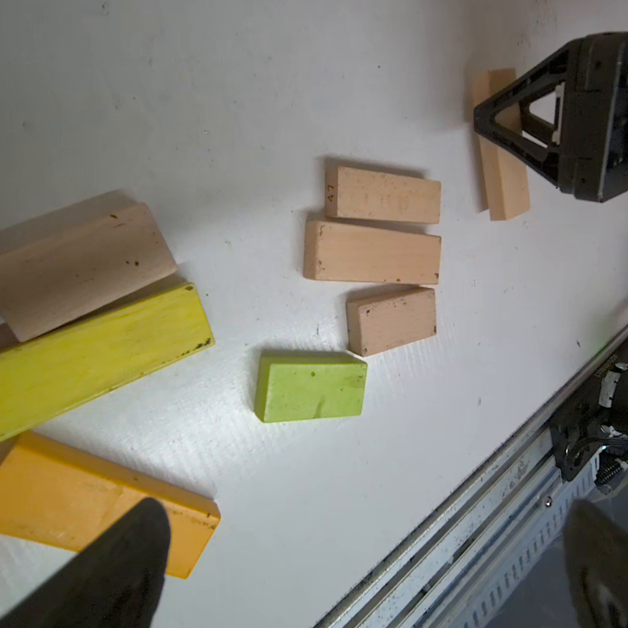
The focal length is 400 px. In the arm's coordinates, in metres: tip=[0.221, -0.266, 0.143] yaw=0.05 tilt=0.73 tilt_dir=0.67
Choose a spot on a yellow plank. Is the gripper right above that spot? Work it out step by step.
Yellow plank: pixel (69, 365)
Going straight down, the gripper lands at: (216, 389)
Offset right in the image ≈ -0.057 m
Offset up in the image ≈ 0.021 m
Image right, in the arm's axes = (cos(yaw), sin(yaw)) = (cos(0.05), sin(0.05)) = (0.999, 0.050)
Image up, in the arm's axes = (-sin(yaw), cos(yaw)) = (-0.050, 0.999)
Move = offset right × image right + offset up × image up = -0.057 × (0.999, 0.050) + 0.021 × (-0.050, 0.999) = (-0.058, 0.018) m
New position = tip + move = (0.221, -0.266) + (-0.058, 0.018) = (0.163, -0.248) m
Length of the move = √((-0.058)² + 0.018²) = 0.061 m
Lined up (within 0.02 m)? 0.061 ≥ 0.02, so no
